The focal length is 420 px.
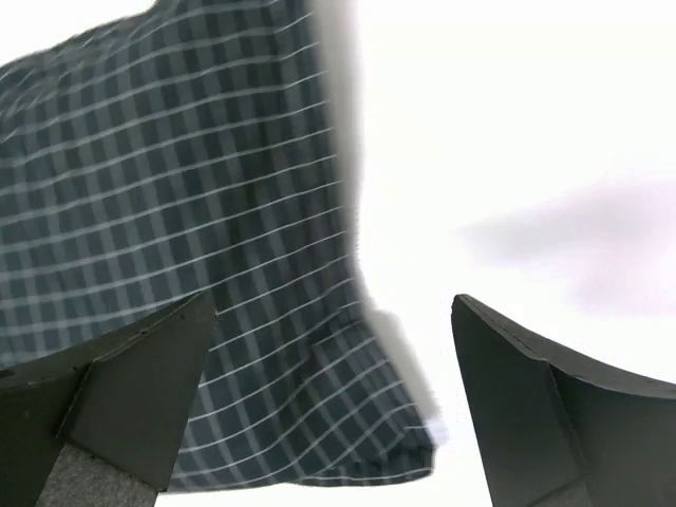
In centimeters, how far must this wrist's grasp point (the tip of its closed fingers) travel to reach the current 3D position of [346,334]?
14.3

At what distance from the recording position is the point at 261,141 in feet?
0.810

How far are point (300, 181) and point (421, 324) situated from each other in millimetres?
132

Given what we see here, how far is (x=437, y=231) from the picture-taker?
29.0 centimetres

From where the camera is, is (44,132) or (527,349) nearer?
(527,349)

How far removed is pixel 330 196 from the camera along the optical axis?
278 mm

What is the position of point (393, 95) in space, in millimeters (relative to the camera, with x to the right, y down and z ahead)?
(32, -108, 290)

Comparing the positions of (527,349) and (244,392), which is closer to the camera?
(527,349)

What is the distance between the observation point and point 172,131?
229 mm

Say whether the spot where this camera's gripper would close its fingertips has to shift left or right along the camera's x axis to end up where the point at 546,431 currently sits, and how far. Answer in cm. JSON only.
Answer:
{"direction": "right", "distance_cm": 4.4}

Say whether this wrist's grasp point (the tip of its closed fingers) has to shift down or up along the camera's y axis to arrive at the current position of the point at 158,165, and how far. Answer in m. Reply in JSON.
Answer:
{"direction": "up", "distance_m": 0.067}

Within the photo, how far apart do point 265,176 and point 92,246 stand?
10.9 centimetres

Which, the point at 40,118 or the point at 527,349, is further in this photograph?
the point at 40,118

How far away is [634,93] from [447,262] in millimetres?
159

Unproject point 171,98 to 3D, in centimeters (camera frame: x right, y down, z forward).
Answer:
(-9.8, -8.4, 22.9)

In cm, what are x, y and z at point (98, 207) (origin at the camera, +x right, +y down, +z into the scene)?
(-14.4, -2.5, 23.8)

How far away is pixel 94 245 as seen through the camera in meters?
0.241

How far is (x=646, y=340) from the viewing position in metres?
0.268

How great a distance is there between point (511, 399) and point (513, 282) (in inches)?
7.89

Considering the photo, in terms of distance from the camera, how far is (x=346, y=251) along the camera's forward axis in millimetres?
297

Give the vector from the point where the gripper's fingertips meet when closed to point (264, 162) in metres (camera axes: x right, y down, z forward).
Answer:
(-0.044, -0.072, 0.100)

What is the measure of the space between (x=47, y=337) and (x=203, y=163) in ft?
0.493

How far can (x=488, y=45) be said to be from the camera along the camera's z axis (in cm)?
27.5

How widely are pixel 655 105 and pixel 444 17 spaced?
0.146 meters

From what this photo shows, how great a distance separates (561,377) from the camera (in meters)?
0.076
